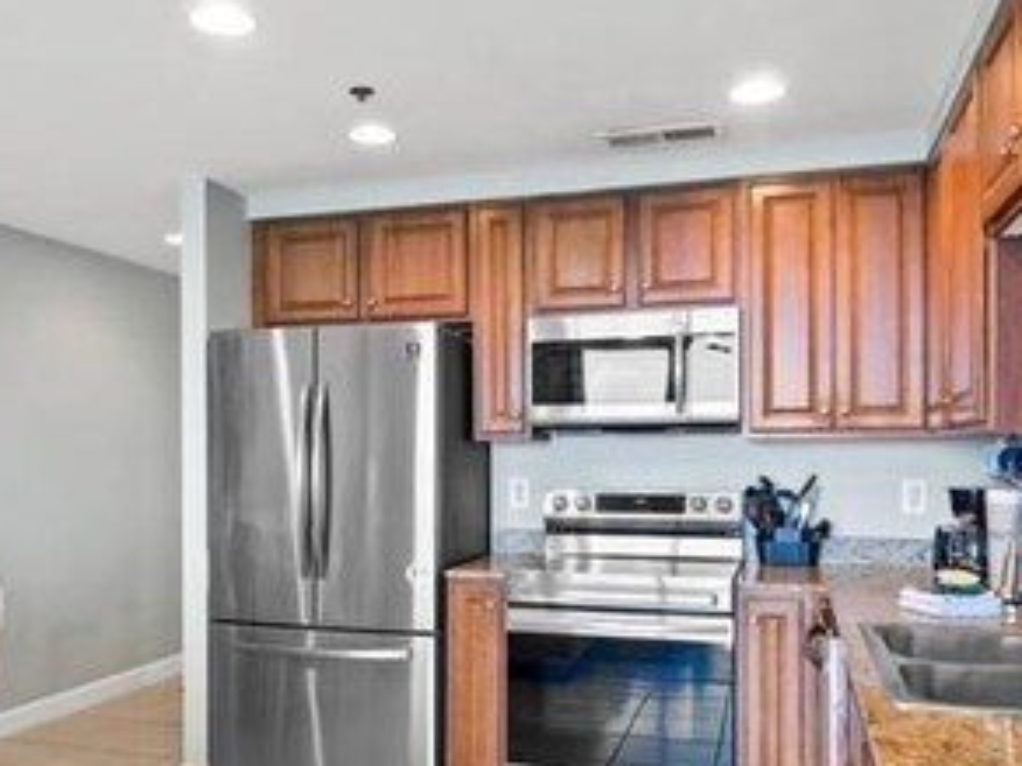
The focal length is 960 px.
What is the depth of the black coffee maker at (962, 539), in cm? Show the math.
Edges: (959, 486), (959, 590)
Physical size ≈ 32.0 cm
Apparent size = 590 - 486 = 104 px
Distance = focal length · physical size / apparent size = 960 · 32.0 / 104 = 295.4 cm
